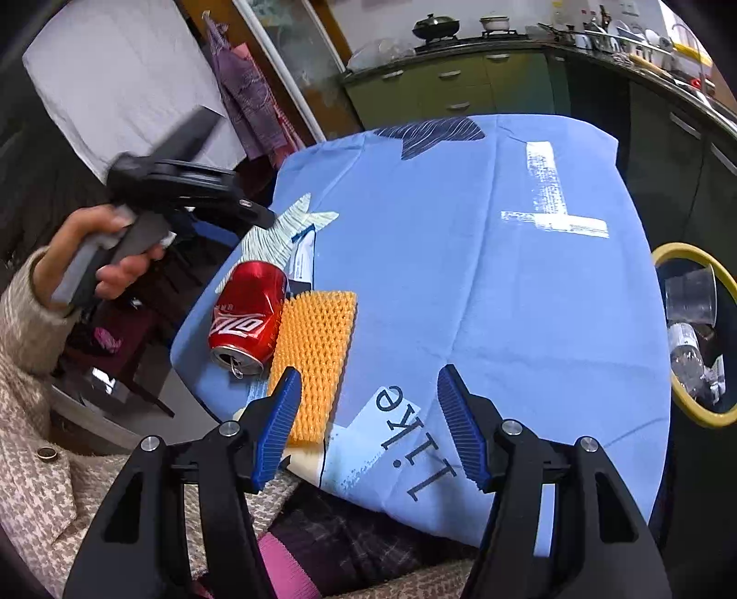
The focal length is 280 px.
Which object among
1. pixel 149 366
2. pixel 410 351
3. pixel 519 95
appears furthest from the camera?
pixel 149 366

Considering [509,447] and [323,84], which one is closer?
[509,447]

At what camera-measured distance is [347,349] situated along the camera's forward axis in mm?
241

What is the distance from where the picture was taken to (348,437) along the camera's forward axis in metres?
0.192

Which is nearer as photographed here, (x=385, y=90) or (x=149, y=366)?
(x=385, y=90)

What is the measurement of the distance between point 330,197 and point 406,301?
26.3 cm

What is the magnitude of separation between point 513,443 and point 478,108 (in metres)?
1.863

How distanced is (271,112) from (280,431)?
55.21 inches

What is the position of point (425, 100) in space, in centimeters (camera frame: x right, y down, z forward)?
(36.5, -123.2, 136.9)

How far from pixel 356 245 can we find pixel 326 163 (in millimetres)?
312

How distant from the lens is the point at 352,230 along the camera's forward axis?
347mm

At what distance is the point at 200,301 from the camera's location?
16.03 inches

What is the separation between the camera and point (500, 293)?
21.3 centimetres

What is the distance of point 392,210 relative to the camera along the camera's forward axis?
0.340 m

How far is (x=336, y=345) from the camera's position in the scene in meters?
0.230

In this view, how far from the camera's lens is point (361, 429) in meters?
0.192

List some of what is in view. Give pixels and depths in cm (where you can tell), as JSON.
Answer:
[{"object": "cup", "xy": [691, 296]}, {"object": "yellow-rimmed bin", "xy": [700, 332]}, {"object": "can", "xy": [249, 318], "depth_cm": 24.7}, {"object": "tube", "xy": [304, 258], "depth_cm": 31.8}]

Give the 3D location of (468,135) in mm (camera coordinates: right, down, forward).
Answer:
(171, -279, 386)
